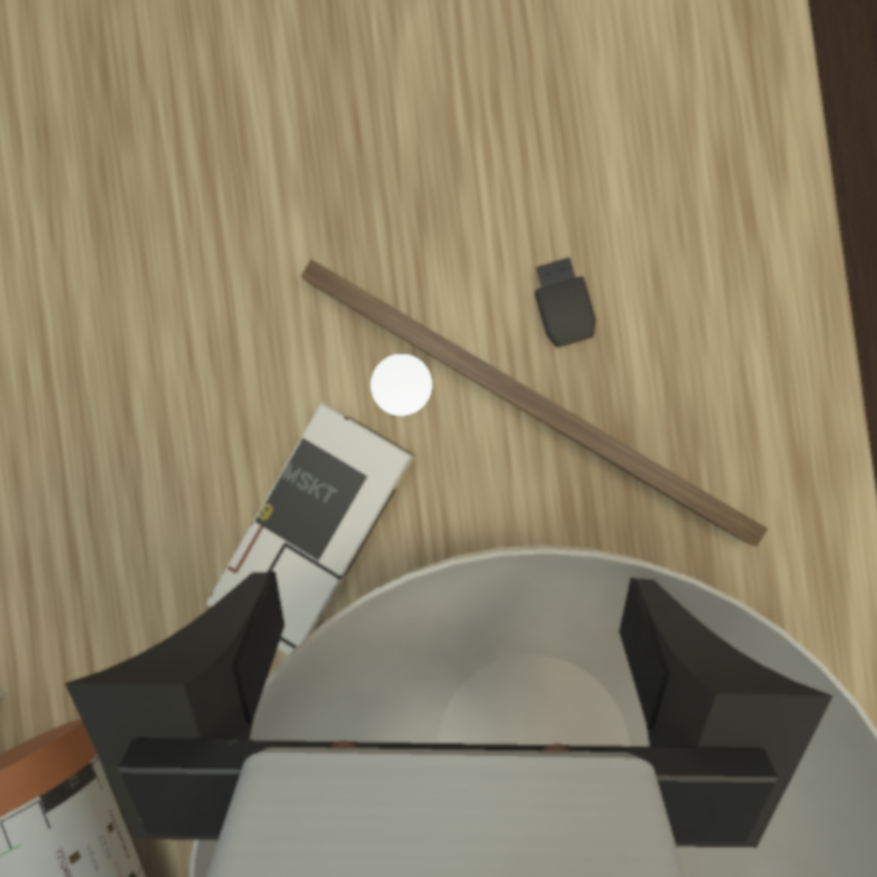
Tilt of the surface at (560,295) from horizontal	0 degrees
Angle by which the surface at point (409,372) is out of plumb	90 degrees
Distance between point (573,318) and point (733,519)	100 mm
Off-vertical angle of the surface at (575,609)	44 degrees
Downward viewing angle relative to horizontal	84 degrees
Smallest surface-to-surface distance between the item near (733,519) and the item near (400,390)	4 mm
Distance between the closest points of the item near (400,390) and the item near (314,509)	10 mm
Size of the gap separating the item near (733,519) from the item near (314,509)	39 mm
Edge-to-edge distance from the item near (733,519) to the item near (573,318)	20 mm
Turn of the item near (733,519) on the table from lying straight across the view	31 degrees
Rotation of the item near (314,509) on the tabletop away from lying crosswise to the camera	60 degrees
